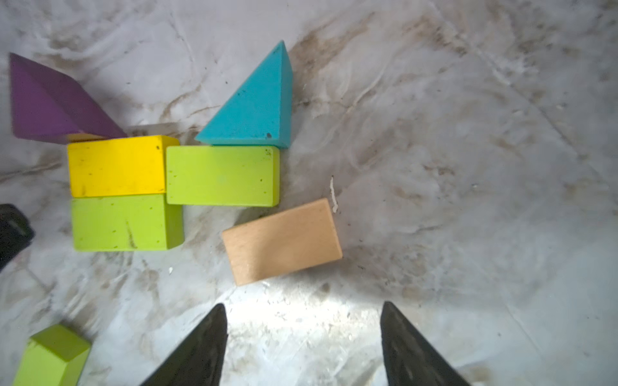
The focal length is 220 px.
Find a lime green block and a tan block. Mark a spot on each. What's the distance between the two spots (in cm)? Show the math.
Lime green block: pixel (117, 223), depth ≈ 12.2 cm
Tan block: pixel (288, 242), depth ≈ 11.2 cm
Gap in the image plane ≈ 9.8 cm
Depth gap = 12.2 - 11.2 = 1.0 cm
Distance = √(gap in the image plane² + depth gap²) = √(9.8² + 1.0²) = 9.9 cm
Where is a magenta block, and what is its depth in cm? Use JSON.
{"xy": [56, 114], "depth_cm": 10.7}
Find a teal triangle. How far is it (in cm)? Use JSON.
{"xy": [252, 119], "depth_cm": 9.7}
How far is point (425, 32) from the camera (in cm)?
11.4
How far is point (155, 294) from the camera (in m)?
0.14
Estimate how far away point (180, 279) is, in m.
0.14
